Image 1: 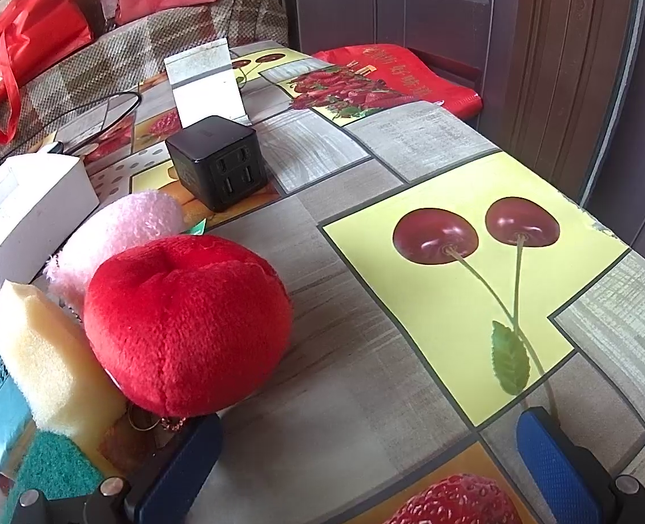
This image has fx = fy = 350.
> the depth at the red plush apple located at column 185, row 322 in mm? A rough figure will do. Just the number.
80
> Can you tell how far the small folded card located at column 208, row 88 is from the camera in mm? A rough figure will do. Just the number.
269
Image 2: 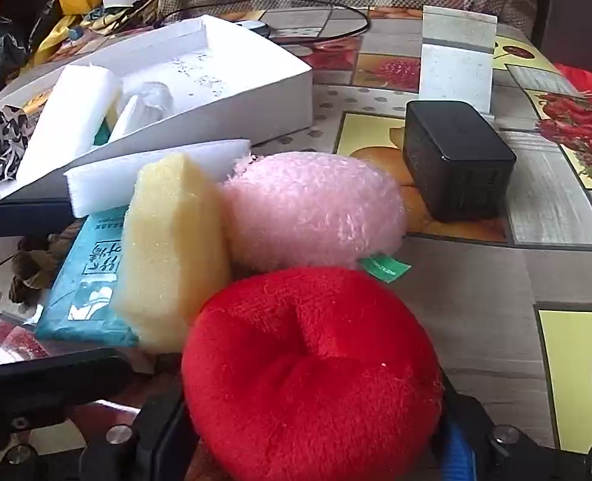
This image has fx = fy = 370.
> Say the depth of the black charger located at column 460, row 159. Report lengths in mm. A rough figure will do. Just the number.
154
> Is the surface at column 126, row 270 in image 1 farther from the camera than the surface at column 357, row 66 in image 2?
no
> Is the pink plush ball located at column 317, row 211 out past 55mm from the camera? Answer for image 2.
yes
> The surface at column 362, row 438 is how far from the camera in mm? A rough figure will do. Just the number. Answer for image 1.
101
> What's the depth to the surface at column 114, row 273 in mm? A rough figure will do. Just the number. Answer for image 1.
93
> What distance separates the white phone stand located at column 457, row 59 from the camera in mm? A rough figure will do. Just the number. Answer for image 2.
237
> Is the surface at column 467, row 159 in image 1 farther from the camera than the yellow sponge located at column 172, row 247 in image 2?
yes
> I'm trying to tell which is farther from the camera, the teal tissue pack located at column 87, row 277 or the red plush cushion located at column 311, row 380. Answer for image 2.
teal tissue pack
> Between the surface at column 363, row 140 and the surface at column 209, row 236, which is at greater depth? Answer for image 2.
surface at column 363, row 140
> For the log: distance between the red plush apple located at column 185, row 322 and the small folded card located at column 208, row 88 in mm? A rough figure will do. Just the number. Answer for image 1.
261
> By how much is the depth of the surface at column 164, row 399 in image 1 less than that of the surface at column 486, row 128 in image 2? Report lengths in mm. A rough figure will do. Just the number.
95
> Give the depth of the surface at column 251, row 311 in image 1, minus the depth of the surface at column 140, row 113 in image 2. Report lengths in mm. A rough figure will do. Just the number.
-109
